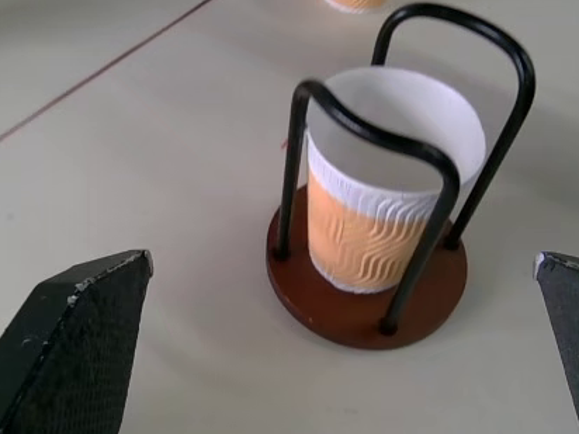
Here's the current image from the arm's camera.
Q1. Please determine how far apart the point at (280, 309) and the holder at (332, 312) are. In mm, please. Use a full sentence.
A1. In the real scene, the point at (280, 309) and the holder at (332, 312) are separated by 26 mm, point to point.

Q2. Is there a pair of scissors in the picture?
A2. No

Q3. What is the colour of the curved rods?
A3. Black

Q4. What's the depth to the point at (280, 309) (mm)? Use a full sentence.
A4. The point at (280, 309) appears at a camera distance of 269 mm.

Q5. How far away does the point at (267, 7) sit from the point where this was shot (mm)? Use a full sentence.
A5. The z-distance from the camera to the point at (267, 7) is 418 mm.

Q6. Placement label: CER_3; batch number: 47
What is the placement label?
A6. CER_3

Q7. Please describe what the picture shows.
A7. A paper cup with a ridged band stands between two curved rods on a round brown base, which rests on a pale surface with dark gripper fingers at the edges of the view.

